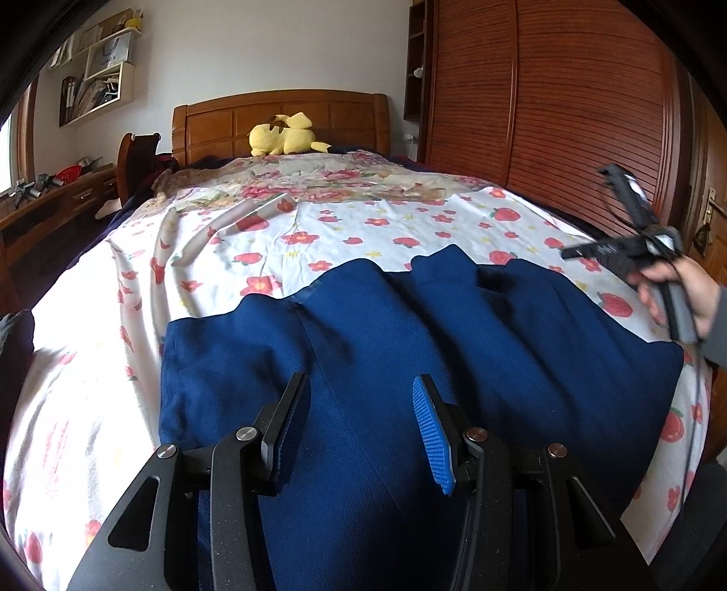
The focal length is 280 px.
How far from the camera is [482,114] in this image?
3.608 feet

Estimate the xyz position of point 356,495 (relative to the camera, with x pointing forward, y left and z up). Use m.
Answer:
(0.114, 0.003, -0.092)

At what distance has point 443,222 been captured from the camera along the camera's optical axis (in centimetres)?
58.1

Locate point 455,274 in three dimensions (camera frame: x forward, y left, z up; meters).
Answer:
(0.280, -0.094, 0.029)

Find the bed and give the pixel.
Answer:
(91, 409)

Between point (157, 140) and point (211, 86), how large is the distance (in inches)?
21.39

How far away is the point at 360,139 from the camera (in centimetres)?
180.8

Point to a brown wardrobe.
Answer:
(567, 100)

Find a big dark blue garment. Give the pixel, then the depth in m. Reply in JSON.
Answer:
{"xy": [409, 328], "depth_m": 0.212}

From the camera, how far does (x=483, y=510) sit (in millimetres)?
46

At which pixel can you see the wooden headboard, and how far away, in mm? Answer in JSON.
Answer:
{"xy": [282, 108], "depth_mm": 1491}

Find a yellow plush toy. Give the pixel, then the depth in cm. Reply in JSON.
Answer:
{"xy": [284, 134], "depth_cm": 147.8}

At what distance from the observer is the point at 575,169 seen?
725 millimetres

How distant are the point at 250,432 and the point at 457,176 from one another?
3.472ft

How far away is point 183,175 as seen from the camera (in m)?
1.212

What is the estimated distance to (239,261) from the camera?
396 millimetres

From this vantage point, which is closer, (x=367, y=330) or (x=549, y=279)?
(x=367, y=330)

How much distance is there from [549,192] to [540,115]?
326 millimetres

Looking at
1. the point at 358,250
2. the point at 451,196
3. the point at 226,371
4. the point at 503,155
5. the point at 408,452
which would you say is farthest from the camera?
the point at 503,155

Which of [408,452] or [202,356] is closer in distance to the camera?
[408,452]

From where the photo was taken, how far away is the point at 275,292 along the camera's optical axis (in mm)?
329

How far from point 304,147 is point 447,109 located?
0.886m
